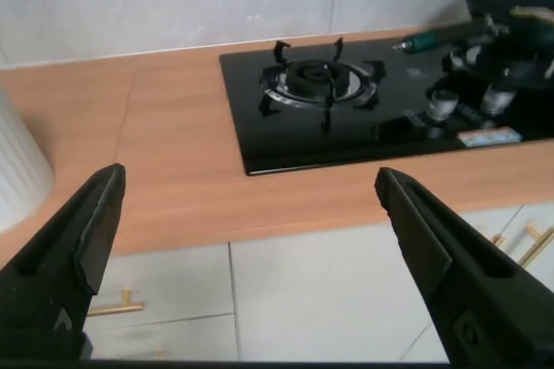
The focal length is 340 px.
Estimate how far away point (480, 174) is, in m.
0.458
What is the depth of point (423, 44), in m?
0.586
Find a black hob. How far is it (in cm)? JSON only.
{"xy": [338, 104], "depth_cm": 59.0}
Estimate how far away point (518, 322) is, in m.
0.063
